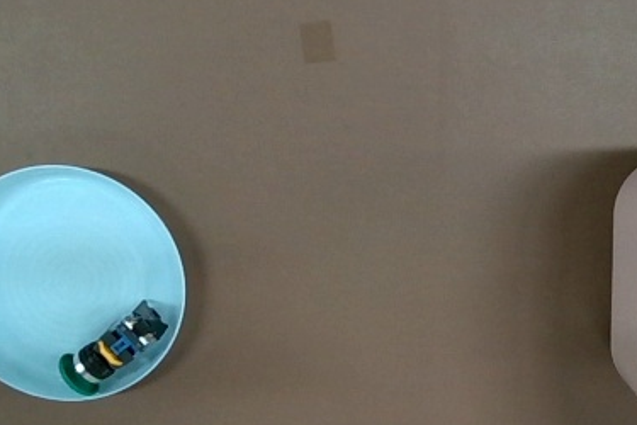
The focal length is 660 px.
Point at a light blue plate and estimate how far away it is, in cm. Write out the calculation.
Position in the image: (53, 252)
Edge pixels: (62, 165), (62, 400)
Apparent size = 400 − 165 = 235 px
Real size ≈ 18.3 cm
Distance from the camera = focal length × real size / apparent size = 660 × 18.3 / 235 = 51.4 cm
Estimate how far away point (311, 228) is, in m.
0.520
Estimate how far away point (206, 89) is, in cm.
49.7
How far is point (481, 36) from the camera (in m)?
0.499
